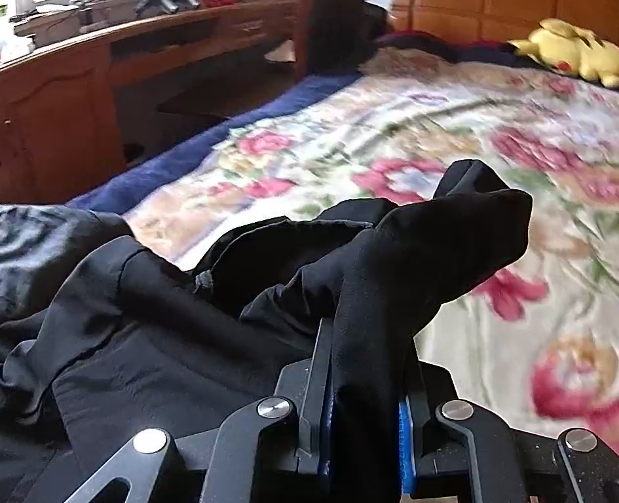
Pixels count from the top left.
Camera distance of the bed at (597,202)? 572 millimetres
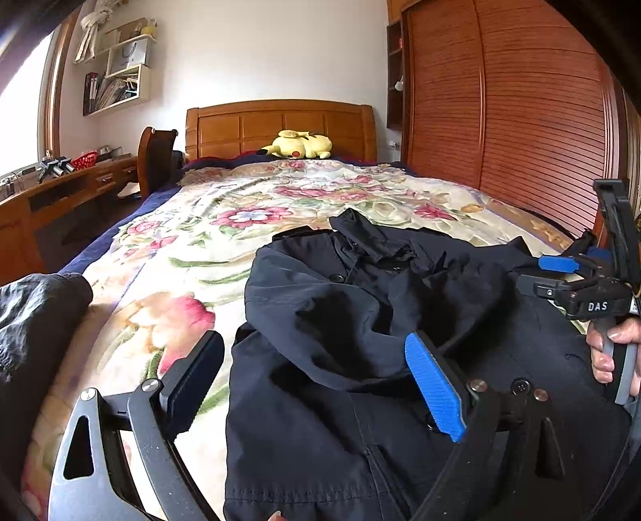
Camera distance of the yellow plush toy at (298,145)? 1496 millimetres
